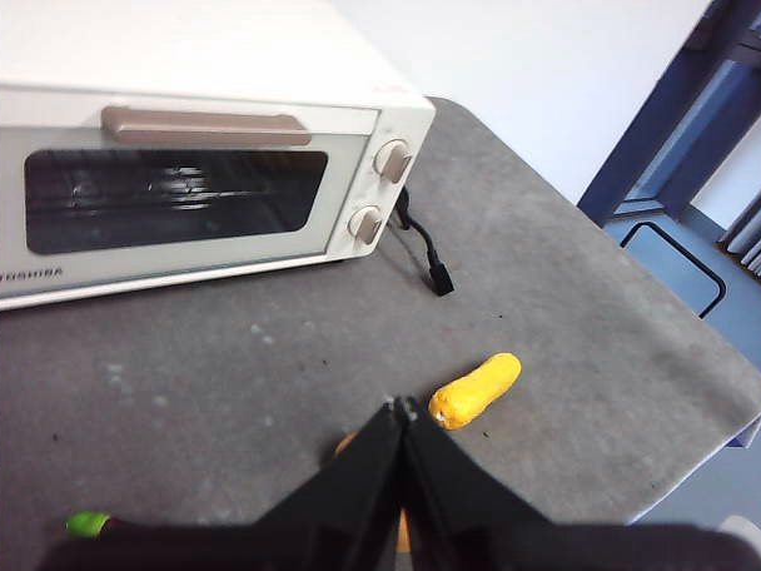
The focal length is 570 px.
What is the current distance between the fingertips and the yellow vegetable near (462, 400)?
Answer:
Around 0.384 m, I'd say.
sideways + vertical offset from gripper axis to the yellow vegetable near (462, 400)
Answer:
It's 0.053 m right and 0.185 m down.
